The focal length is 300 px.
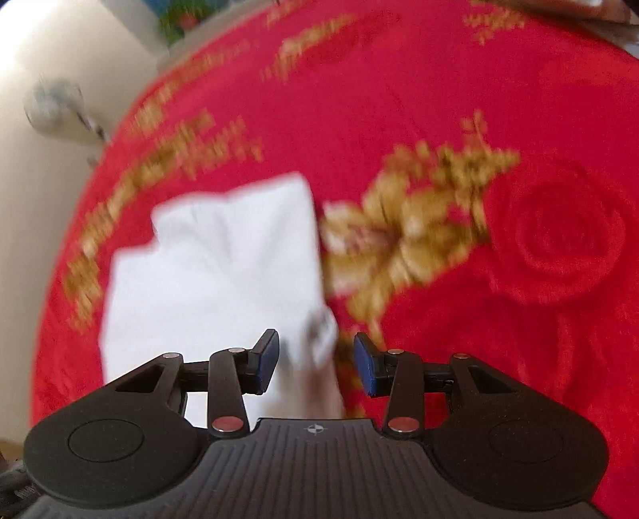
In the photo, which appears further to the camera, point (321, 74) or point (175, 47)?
point (175, 47)

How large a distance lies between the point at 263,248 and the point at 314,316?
0.217 ft

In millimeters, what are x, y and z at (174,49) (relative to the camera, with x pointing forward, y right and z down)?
(1434, -943, -1453)

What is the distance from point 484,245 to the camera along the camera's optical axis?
196mm

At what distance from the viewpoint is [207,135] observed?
476 millimetres

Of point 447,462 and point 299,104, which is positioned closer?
point 447,462

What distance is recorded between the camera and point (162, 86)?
1.010m

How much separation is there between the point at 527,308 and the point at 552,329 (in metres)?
0.025

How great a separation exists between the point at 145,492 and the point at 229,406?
0.032 meters

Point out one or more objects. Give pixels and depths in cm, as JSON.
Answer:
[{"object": "red blanket", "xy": [439, 100], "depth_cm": 28.6}]

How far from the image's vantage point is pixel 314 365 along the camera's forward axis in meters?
0.168

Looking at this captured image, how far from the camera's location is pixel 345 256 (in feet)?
0.789

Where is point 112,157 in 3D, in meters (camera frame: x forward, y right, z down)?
(0.809, -0.703, -0.382)

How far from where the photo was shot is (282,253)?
207mm

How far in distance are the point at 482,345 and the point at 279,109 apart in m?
0.414

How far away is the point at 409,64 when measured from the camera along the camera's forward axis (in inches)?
13.73

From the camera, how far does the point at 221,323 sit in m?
0.197

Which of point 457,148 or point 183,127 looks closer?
point 457,148
